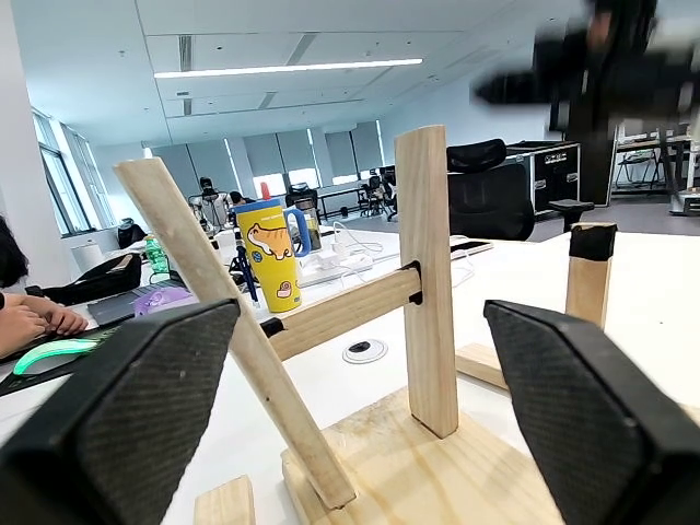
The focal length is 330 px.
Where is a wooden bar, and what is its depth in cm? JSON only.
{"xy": [421, 148], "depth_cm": 21.6}
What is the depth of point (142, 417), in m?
0.057
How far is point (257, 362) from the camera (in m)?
0.168
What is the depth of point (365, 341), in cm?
44.0
